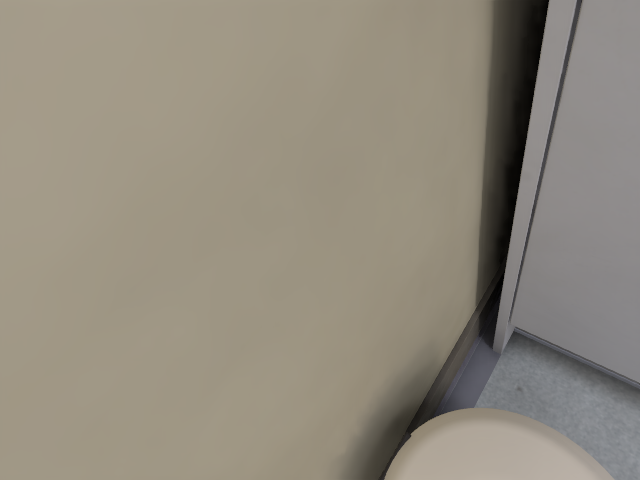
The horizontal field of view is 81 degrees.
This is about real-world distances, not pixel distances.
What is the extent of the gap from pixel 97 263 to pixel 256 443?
0.671 feet

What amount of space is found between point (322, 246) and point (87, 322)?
147 mm

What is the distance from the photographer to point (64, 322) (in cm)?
14.3

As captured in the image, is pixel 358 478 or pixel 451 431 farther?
pixel 358 478

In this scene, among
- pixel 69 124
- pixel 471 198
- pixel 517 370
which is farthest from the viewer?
pixel 517 370

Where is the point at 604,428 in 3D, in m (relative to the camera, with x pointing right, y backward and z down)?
(0.506, -0.669, 0.335)

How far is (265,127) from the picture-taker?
184mm

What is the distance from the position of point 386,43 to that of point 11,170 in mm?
207

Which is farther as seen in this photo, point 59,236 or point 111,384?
point 111,384

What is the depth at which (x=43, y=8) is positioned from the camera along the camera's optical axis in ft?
0.35

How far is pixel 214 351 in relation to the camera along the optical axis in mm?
213

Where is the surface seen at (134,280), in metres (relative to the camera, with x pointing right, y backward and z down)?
(-0.078, -0.159, 0.017)

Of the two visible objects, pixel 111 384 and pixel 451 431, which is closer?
pixel 111 384

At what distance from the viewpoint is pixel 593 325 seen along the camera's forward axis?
536 millimetres

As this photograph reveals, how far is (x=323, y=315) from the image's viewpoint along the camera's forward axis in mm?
294

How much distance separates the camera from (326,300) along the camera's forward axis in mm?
289

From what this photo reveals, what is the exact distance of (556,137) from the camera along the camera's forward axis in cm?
36.2

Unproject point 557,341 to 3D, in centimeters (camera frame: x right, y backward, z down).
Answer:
(39.3, -62.3, 16.8)

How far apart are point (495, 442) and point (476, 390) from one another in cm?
41.2

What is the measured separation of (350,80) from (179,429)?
0.22 meters

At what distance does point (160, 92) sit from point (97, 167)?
0.04 metres

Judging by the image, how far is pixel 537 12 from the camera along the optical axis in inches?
16.75

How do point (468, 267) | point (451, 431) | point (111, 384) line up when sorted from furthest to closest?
point (468, 267) → point (451, 431) → point (111, 384)
